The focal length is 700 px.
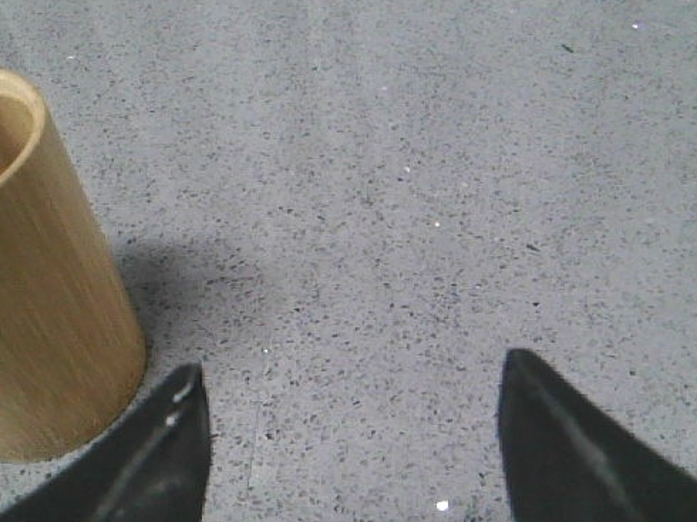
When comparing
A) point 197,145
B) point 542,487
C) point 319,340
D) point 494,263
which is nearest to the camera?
point 542,487

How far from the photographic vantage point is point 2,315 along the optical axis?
212mm

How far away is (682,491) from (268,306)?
0.256m

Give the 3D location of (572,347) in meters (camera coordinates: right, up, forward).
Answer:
(0.095, -0.037, 0.302)

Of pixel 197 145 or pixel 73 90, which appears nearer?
pixel 197 145

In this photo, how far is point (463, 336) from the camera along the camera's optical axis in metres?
0.307

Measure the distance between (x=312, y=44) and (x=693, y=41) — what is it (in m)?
0.244

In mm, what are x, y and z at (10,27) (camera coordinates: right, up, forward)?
(-233, 161, 478)

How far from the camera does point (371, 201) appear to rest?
0.361m

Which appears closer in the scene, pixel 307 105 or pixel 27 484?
pixel 27 484

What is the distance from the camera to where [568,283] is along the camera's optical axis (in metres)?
0.323

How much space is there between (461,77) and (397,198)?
0.369 feet

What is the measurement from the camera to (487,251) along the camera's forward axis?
0.337 m

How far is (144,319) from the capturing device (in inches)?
12.51

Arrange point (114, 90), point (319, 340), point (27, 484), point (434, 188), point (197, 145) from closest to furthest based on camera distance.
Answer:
point (27, 484) → point (319, 340) → point (434, 188) → point (197, 145) → point (114, 90)

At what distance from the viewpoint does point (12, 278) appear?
0.677 feet

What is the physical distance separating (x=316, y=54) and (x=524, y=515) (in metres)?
0.386

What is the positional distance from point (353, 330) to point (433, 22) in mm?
254

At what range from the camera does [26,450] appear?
0.267 m

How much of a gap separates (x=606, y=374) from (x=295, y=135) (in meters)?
0.208

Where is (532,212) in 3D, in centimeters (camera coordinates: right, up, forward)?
(9.3, 2.4, 35.3)

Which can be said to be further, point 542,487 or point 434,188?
point 434,188

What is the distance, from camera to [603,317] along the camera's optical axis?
0.311 meters
